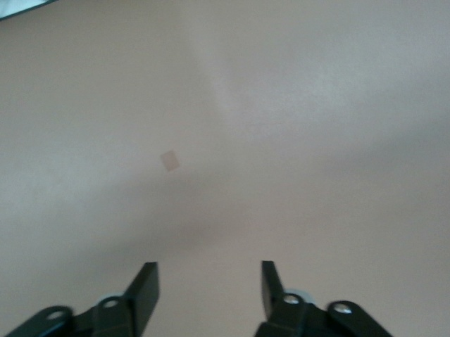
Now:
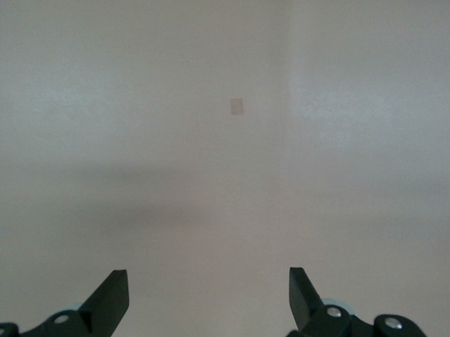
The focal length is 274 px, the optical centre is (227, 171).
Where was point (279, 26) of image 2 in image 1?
[180, 54]
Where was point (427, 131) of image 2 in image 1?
[396, 102]
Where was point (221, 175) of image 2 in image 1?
[185, 240]
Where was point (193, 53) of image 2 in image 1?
[98, 121]
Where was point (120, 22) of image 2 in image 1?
[6, 120]
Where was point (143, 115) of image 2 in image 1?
[74, 209]
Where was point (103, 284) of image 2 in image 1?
on the gripper
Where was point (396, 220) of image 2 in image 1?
[400, 214]
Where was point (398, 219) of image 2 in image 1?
[403, 212]
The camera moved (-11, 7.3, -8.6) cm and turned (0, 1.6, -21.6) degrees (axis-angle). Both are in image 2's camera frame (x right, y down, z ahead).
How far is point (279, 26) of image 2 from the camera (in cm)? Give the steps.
Same point in image 1: (180, 54)
Lens distortion: small
Without the rotation = (180, 54) rotated by (0, -1.6, 21.6) degrees = (219, 43)
Shift in x = 219 - 279 = -60 px
Pixels from centre = 219 - 227 = -8 px
Depth = (focal length * move right - pixels from centre * move ahead) / shift = (274 * (-11) - (-8) * (-8.6)) / (-60) = (-3014 - 68.8) / (-60) = -3082.8 / (-60) = 51.4 cm
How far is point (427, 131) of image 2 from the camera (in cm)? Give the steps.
Same point in image 1: (396, 102)
Lens distortion: small
Without the rotation = (396, 102) rotated by (0, -1.6, 21.6) degrees = (399, 168)
Shift in y = 168 - 131 = 37 px
Pixels from centre = 168 - 171 = -3 px
Depth = (focal length * move down - pixels from centre * move ahead) / shift = (274 * 7.3 - (-3) * (-8.6)) / 37 = (2000.2 - 25.8) / 37 = 1974.4 / 37 = 53.4 cm
